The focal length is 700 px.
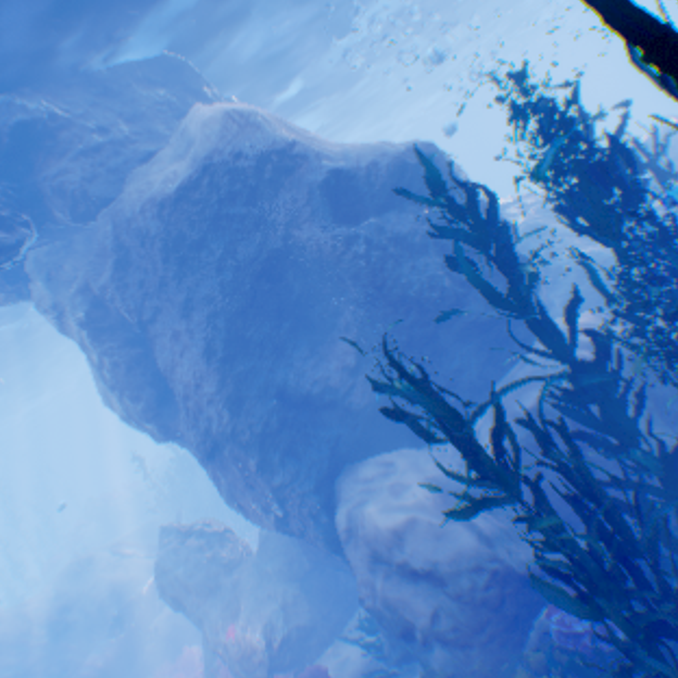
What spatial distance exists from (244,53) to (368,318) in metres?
10.2

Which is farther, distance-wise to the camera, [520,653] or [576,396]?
[520,653]

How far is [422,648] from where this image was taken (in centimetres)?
1164

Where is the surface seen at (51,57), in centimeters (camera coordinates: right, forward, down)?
(-553, 1221, -540)

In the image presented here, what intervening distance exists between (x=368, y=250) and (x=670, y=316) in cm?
589

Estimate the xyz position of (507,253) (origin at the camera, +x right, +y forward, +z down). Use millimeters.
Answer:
(1631, 7165, -904)

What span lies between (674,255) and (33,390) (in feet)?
188

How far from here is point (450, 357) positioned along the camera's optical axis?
42.8 feet

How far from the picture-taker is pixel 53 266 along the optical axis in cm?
1441

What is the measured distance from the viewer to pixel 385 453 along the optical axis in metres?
12.6

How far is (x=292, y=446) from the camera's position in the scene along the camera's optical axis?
13.0 m

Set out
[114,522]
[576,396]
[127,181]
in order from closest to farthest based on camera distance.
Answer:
[576,396]
[127,181]
[114,522]

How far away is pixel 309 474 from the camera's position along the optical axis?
12968 millimetres

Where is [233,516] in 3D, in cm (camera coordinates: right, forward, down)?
(-504, 3249, 790)

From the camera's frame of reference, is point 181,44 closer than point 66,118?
No

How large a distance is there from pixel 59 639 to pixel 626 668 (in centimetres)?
2371

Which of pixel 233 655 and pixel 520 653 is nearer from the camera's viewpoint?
pixel 520 653

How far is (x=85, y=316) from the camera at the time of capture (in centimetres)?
1343

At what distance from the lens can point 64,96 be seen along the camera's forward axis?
13030 millimetres

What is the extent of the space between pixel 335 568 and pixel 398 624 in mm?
5217

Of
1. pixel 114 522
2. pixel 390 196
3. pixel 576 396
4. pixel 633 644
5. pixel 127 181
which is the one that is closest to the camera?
pixel 633 644

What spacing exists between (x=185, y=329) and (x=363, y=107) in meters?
28.4

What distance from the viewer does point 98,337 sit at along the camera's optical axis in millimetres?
13691
